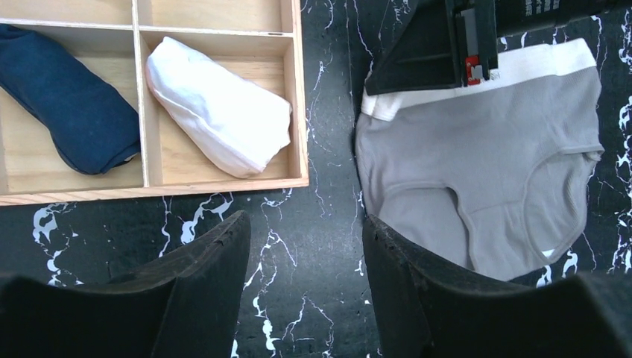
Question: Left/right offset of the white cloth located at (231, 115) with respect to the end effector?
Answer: 5.4 cm left

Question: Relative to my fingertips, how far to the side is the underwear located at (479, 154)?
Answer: 18.0 cm right

